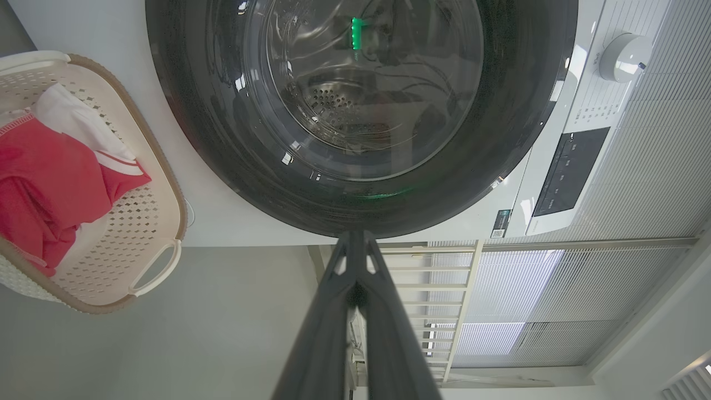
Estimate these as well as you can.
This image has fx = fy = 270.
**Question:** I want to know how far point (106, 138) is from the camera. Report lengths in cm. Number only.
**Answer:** 38.1

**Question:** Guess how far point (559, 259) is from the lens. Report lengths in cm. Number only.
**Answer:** 152.8

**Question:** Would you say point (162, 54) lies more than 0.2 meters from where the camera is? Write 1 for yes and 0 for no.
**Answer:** 1

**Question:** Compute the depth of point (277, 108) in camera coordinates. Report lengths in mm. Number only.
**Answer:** 410

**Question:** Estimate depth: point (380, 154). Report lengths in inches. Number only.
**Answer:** 16.9

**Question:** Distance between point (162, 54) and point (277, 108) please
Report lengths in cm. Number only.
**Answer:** 15.2

